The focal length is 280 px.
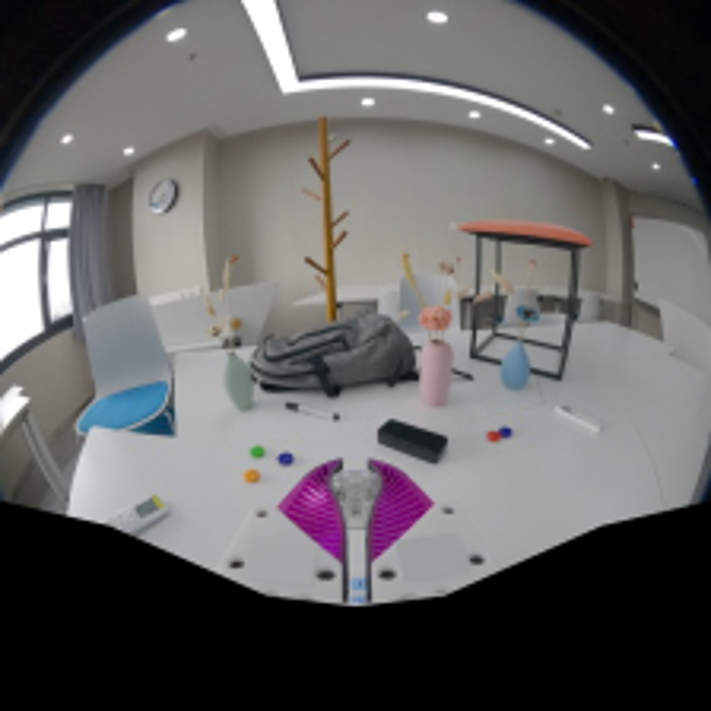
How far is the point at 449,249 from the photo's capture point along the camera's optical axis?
260.2 centimetres

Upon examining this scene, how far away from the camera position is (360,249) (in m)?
2.60

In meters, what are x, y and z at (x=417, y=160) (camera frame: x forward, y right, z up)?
(2.270, 0.626, 1.981)

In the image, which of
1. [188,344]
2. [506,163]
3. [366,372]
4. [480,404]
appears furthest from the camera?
[506,163]

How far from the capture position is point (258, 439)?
0.56 metres

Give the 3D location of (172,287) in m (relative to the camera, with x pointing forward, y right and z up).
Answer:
(2.215, -1.780, 0.655)

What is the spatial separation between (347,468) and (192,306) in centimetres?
145.3

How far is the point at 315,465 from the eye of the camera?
1.582 feet

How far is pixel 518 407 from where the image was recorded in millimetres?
605

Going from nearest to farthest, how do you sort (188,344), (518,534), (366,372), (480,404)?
1. (518,534)
2. (480,404)
3. (366,372)
4. (188,344)

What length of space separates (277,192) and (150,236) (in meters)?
1.39

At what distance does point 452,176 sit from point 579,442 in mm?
2838

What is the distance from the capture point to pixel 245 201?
232.7cm

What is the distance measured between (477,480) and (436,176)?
2871 mm

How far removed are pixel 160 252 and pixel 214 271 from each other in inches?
25.44

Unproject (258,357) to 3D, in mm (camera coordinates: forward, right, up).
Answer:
(778, -284, -7)

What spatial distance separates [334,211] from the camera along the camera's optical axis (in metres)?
2.46

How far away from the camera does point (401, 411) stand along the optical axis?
0.65 metres

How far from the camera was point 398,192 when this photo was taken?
7.866ft

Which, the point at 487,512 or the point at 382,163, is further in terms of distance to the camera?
the point at 382,163

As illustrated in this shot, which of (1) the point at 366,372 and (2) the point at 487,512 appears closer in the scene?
(2) the point at 487,512

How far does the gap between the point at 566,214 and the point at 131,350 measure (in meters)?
4.35

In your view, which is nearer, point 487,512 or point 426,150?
point 487,512
